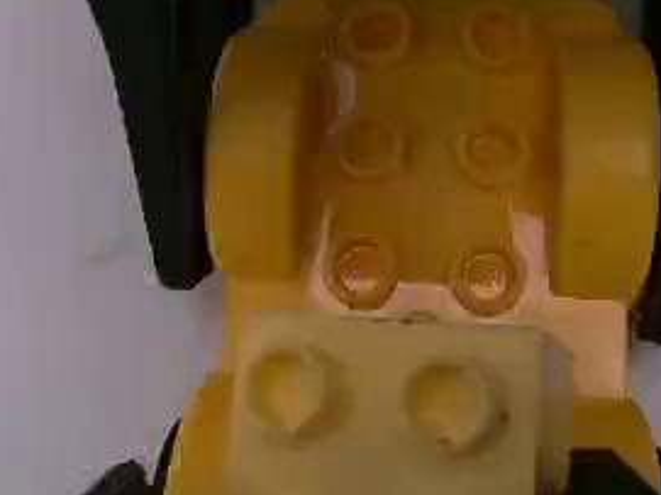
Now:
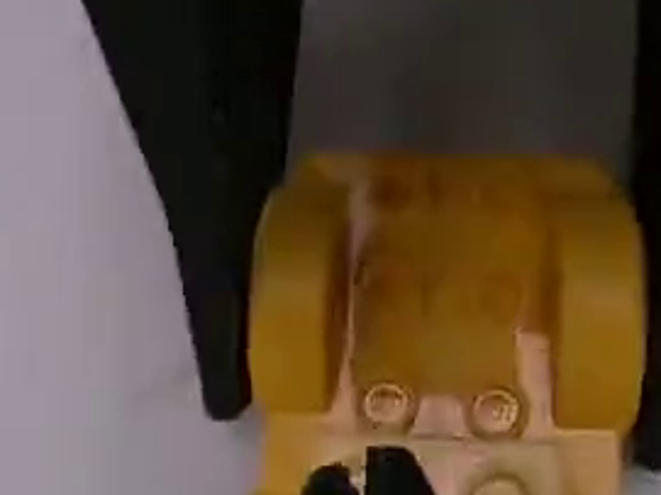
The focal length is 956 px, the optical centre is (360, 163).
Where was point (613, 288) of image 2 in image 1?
[624, 134]
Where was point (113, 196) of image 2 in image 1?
[70, 51]
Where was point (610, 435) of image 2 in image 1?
[616, 305]
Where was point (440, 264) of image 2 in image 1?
[430, 113]
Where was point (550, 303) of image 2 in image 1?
[550, 156]
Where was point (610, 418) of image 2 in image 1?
[617, 284]
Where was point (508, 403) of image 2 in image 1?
[500, 268]
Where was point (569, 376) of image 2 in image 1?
[574, 235]
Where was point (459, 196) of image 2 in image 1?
[453, 38]
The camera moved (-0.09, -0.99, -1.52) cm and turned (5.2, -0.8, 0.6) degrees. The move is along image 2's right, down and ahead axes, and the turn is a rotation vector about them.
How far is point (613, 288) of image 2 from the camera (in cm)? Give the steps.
Same point in image 1: (624, 134)
Lens distortion: small
Without the rotation = (624, 134) rotated by (-5.2, 0.8, -0.6) degrees = (639, 218)
Parallax in y = 218 - 288 = -70 px
Pixels from centre = 218 - 163 = 55 px
Depth = (focal length * move down - pixels from centre * move ahead) / parallax = (956 * (-0.99) - 55 * (-1.52)) / (-70) = (-946.44 - (-83.6)) / (-70) = -862.84 / (-70) = 12.3 cm
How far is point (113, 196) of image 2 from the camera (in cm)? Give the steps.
Same point in image 1: (70, 51)
Lens distortion: small
Without the rotation = (70, 51) rotated by (-5.2, 0.8, -0.6) degrees = (86, 141)
Parallax in y = 141 - 196 = -55 px
Pixels from centre = 141 - 163 = -22 px
Depth = (focal length * move down - pixels from centre * move ahead) / parallax = (956 * (-0.99) - (-22) * (-1.52)) / (-55) = (-946.44 - 33.44) / (-55) = -979.88 / (-55) = 17.8 cm
